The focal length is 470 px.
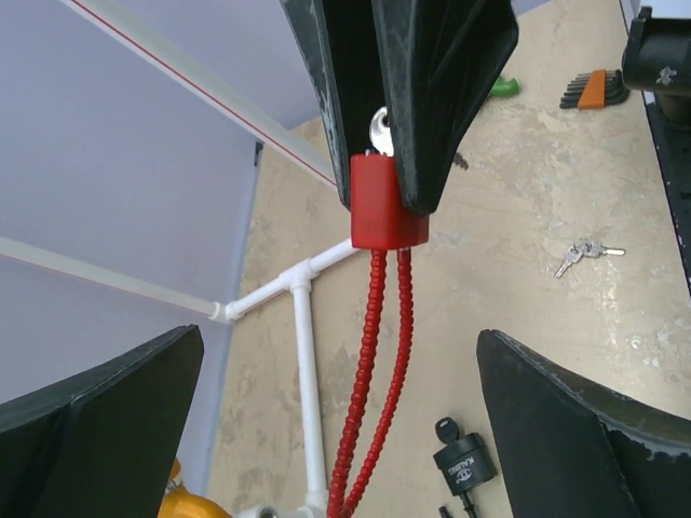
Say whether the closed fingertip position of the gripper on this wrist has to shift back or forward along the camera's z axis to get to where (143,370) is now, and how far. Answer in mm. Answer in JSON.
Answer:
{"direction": "back", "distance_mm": 40}

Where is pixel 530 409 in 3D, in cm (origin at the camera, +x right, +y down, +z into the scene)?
(4.1, 3.4, 10.1)

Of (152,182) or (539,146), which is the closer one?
(539,146)

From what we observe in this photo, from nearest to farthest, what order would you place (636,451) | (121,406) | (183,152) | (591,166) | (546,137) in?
(636,451) < (121,406) < (591,166) < (546,137) < (183,152)

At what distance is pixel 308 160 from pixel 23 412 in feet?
1.576

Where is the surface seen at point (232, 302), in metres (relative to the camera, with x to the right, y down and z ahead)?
(-0.204, 0.079, 0.850)

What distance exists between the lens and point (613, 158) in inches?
20.84

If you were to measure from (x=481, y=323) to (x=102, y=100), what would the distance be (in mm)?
708

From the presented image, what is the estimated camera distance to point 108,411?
0.094 m

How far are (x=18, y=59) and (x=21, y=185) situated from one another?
19.3 cm

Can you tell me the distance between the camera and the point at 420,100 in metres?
0.135

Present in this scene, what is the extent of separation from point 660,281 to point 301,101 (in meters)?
0.721

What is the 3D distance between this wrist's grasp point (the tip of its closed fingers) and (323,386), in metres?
0.560

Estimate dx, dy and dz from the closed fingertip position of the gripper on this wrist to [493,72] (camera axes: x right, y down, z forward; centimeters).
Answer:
(5.3, -8.9, 0.8)

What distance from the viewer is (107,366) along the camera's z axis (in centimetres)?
10.7

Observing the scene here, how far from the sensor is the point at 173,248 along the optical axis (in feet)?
2.757

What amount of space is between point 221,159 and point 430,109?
35.43 inches

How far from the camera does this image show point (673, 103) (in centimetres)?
44.1

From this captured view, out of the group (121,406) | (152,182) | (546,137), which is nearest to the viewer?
(121,406)

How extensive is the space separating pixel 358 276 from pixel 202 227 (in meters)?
0.361

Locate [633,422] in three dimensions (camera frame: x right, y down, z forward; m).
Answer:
(0.048, 0.027, 0.075)

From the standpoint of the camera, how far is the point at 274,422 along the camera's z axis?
71.9cm

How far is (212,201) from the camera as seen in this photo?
0.936 metres

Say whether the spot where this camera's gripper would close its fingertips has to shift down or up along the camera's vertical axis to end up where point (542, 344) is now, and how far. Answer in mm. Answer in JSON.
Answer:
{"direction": "down", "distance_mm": 70}

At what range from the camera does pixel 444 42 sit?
139 mm

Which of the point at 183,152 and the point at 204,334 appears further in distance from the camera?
the point at 183,152

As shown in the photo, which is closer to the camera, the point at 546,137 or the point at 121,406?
the point at 121,406
